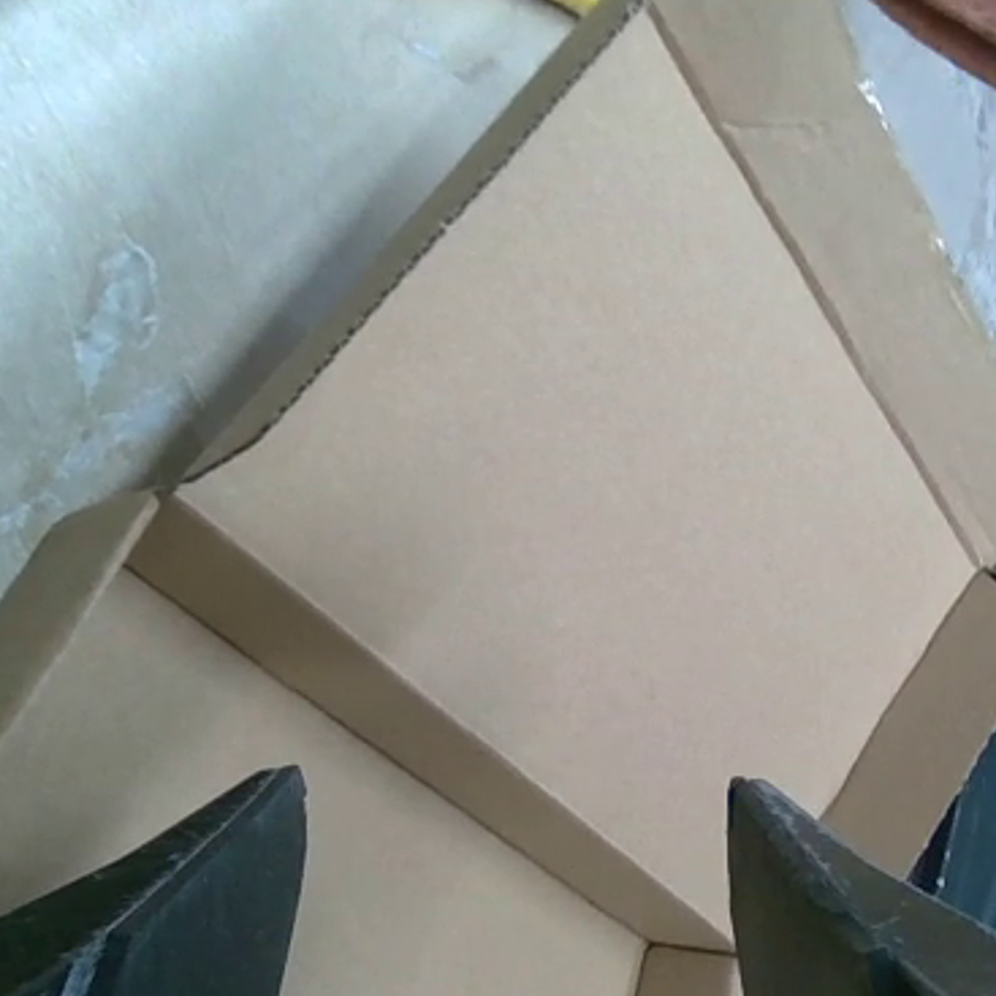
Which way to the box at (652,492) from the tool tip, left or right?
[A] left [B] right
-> B
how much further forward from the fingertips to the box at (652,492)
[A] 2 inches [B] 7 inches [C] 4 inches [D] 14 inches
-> C
